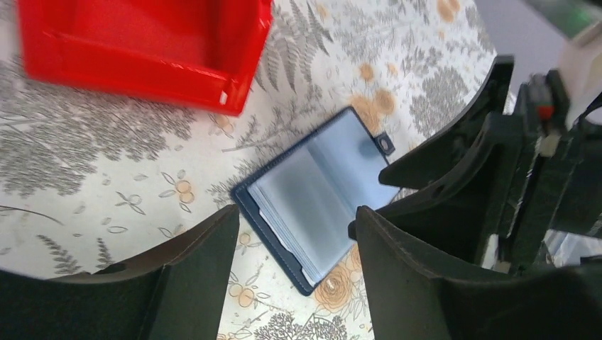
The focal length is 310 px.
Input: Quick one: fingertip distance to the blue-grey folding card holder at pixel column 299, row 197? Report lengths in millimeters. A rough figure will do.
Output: 99 mm
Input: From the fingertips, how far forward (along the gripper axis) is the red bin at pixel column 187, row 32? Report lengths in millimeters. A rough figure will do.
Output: 158 mm
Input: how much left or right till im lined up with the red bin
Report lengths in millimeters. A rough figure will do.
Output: 89 mm to the left
